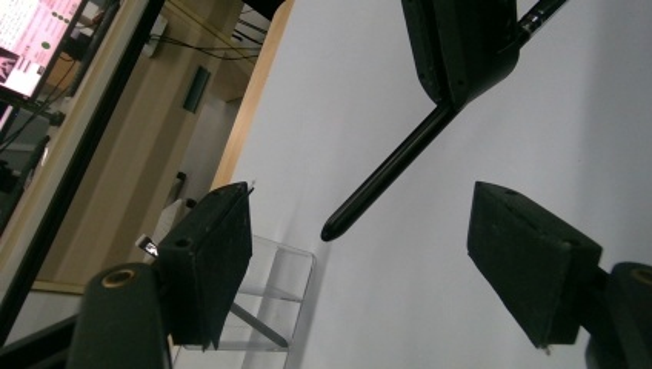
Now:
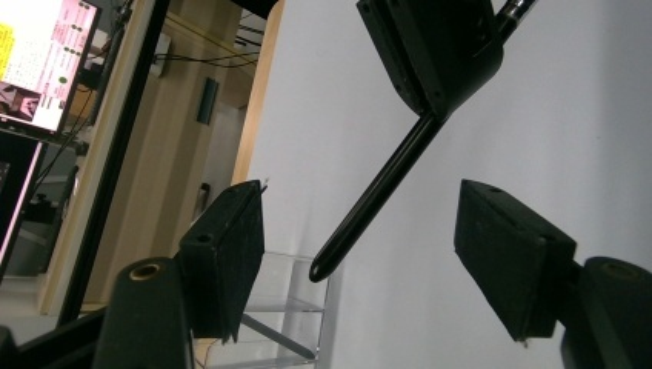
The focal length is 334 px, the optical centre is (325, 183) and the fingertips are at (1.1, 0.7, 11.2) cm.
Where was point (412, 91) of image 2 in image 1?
[435, 80]
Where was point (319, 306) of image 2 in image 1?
[297, 296]
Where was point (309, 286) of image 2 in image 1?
[290, 275]
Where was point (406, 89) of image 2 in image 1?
[430, 78]
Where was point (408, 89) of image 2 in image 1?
[431, 78]
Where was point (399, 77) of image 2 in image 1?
[425, 66]
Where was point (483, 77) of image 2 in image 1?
[500, 75]
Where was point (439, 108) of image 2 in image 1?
[458, 96]
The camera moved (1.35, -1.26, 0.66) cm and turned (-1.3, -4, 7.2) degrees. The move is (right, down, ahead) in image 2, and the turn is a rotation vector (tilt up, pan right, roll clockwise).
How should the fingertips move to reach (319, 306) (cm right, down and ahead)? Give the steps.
In image 1: (297, 296)
Lens distortion: small, but the shift is too small to rely on once the turn is undone
Depth ≈ 28.5 cm
Right of the camera = (x - centre x) * depth / focal length = (319 - 325) * 28.5 / 334 = -0.5 cm
Down from the camera = (y - centre y) * depth / focal length = (306 - 183) * 28.5 / 334 = 10.5 cm
Offset = (right, down, depth) - fingertips = (-0.5, 10.5, 28.5) - (1.1, 0.7, 11.2) = (-1.6, 9.8, 17.3) cm
Between the fingers? no
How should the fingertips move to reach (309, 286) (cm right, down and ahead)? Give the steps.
In image 1: (290, 275)
Lens distortion: small
Corrected for the turn = (290, 275) rotated by (1.3, 4, -7.2) degrees = (325, 269)
Shift in y = 269 - 286 = -17 px
Pixels from centre = 269 - 183 = 86 px
Depth = (focal length * move down - pixels from centre * move ahead) / shift = (334 * (-1.26) - 86 * 0.66) / (-17) = (-420.84 - 56.76) / (-17) = -477.6 / (-17) = 28.1 cm
Right of the camera = (x - centre x) * depth / focal length = (309 - 325) * 28.1 / 334 = -1.3 cm
Down from the camera = (y - centre y) * depth / focal length = (286 - 183) * 28.1 / 334 = 8.7 cm
Offset = (right, down, depth) - fingertips = (-1.3, 8.7, 28.1) - (1.1, 0.7, 11.2) = (-2.4, 8.0, 16.9) cm
Between the fingers? no
